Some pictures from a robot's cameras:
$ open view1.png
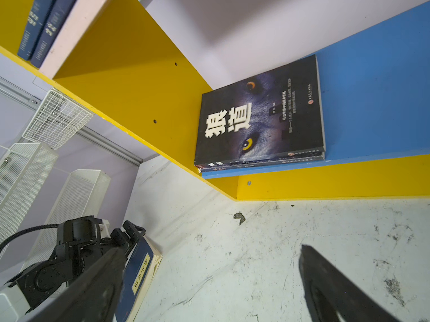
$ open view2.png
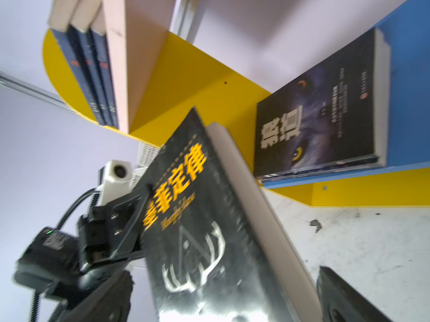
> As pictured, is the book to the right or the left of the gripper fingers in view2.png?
Right
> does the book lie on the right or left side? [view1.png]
Left
